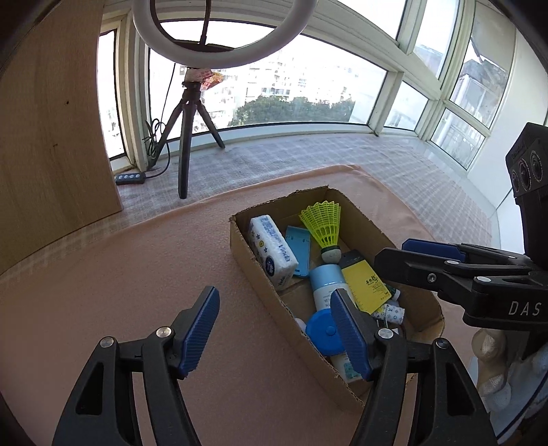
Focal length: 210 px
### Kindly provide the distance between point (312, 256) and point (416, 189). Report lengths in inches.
19.0 inches.

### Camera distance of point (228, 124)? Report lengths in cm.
48.7 centimeters.

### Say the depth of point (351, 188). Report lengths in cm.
43.7 centimeters.

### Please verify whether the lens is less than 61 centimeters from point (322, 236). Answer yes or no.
Yes.

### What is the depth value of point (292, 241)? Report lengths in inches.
11.6 inches.

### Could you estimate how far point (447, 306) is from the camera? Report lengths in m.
0.272 meters.

